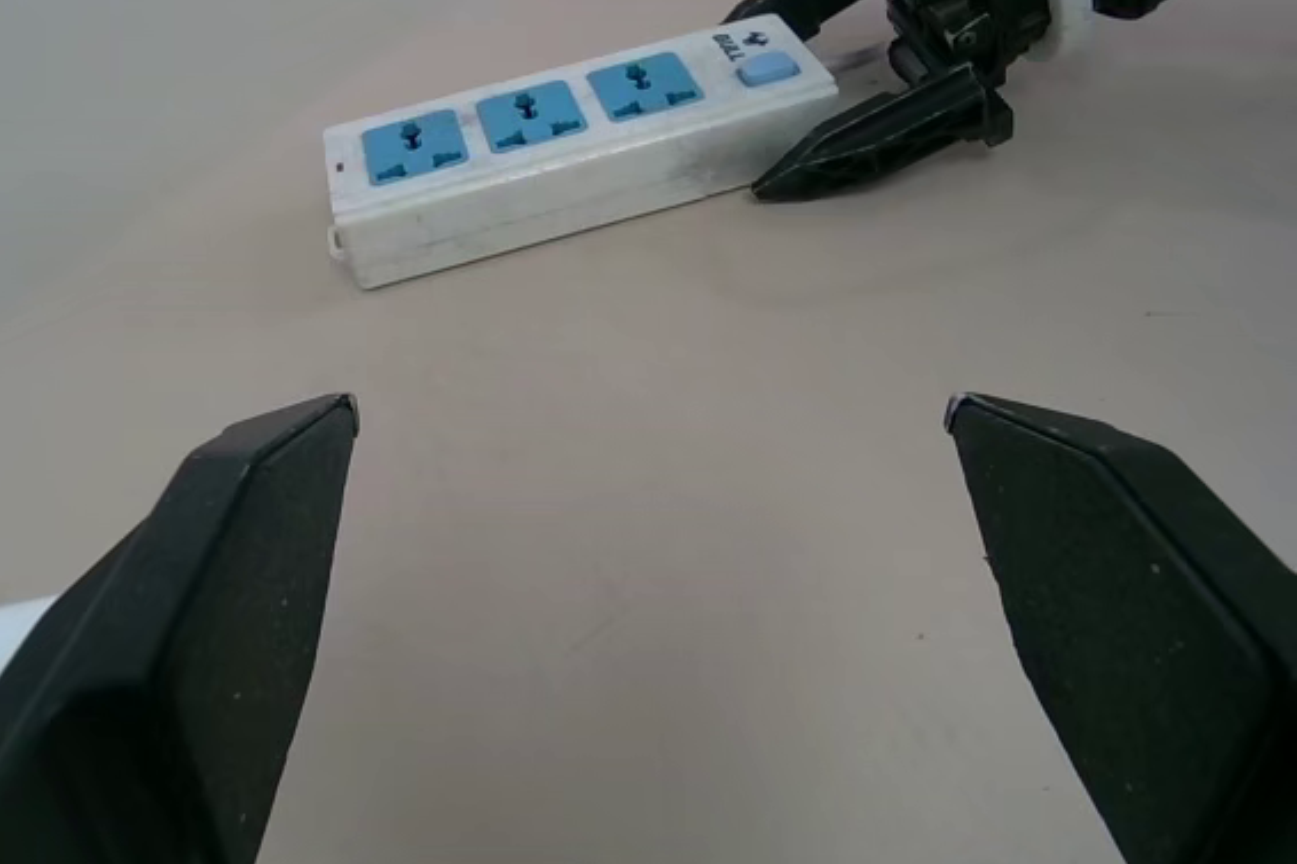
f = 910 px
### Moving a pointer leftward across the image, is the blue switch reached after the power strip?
no

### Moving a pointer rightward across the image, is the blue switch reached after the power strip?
yes

